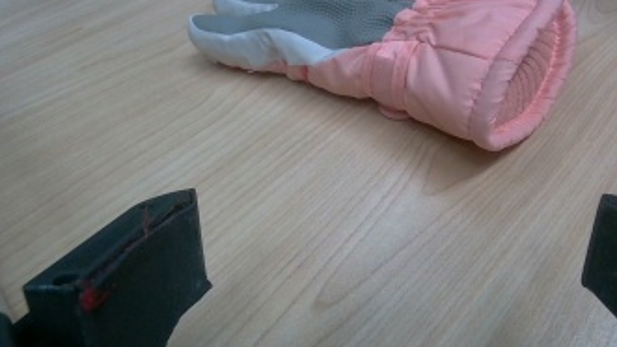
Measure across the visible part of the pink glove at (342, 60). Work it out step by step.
True span ≈ 17.6 cm
Endpoints: (217, 60), (569, 60)
Apparent span = 569 - 217 = 352 px
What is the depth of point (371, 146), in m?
0.177
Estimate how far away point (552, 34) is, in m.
0.163
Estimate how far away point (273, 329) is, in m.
0.126
